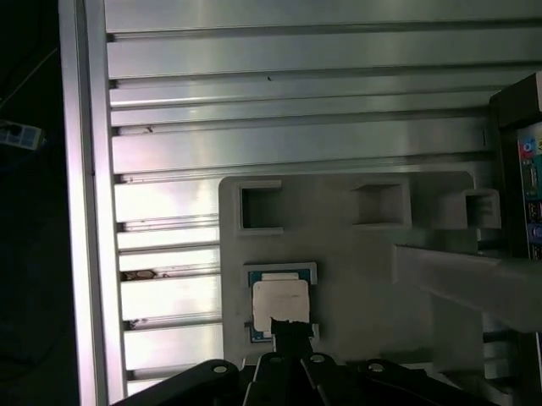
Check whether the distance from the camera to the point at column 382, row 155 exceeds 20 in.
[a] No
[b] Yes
[a] No
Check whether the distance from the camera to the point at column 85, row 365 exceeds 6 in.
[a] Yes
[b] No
[a] Yes
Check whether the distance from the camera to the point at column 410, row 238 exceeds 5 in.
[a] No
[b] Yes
[b] Yes
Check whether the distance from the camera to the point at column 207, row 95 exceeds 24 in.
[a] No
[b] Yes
[a] No
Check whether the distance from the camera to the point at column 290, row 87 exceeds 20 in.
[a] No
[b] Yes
[a] No
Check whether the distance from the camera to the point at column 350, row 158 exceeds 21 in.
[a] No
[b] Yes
[a] No
